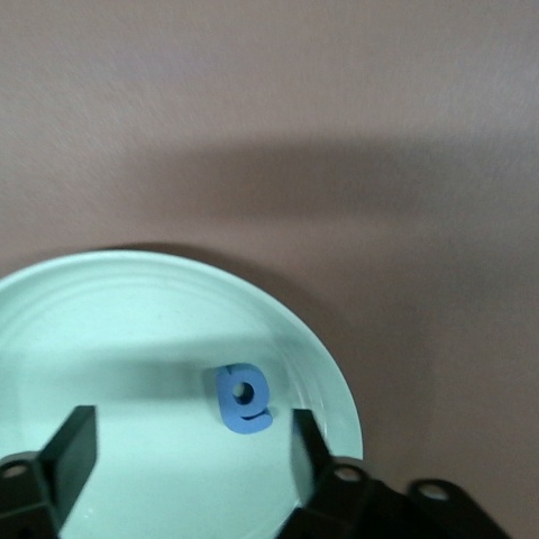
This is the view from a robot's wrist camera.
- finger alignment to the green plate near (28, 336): 7.7 cm to the left, 3.1 cm up
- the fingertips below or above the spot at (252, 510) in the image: above
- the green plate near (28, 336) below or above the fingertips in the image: above
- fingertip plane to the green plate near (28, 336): 3.5 cm
